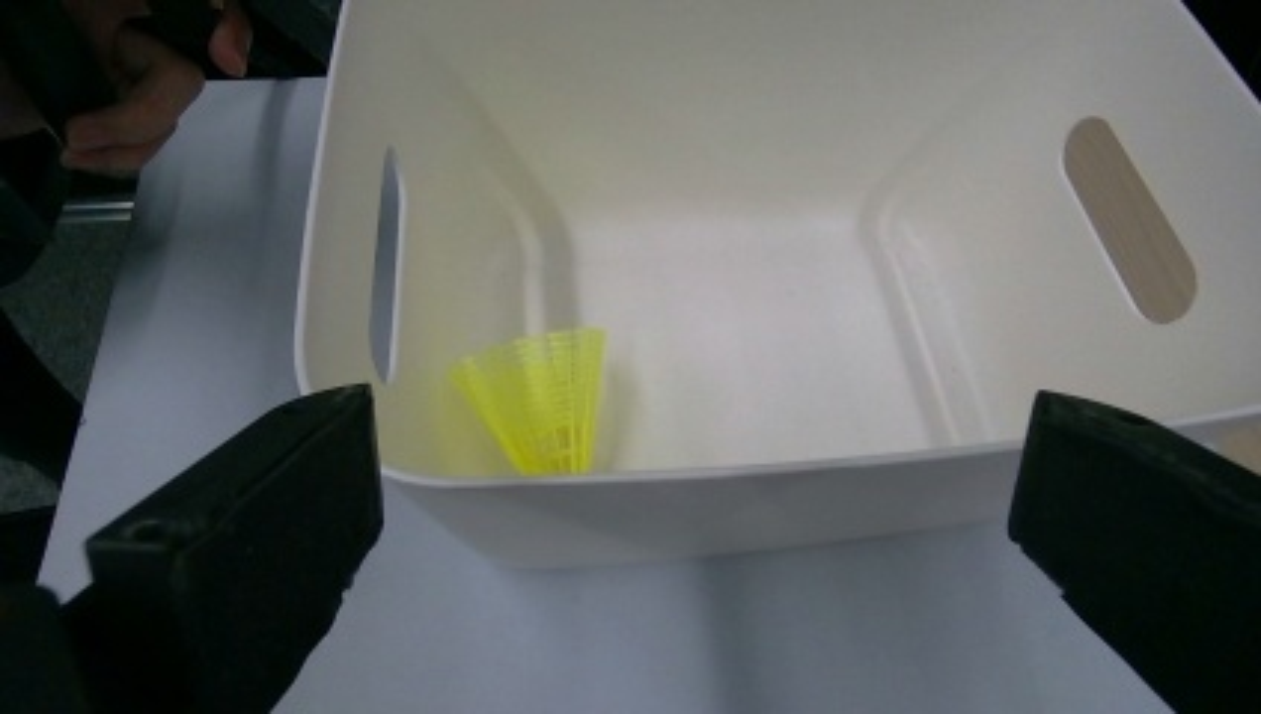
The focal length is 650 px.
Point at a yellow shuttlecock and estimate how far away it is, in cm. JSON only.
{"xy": [527, 382], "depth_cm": 25.6}
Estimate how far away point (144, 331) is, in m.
0.297
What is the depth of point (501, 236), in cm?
30.7
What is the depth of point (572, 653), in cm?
24.7
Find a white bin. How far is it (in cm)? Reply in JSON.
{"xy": [750, 182], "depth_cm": 32.1}
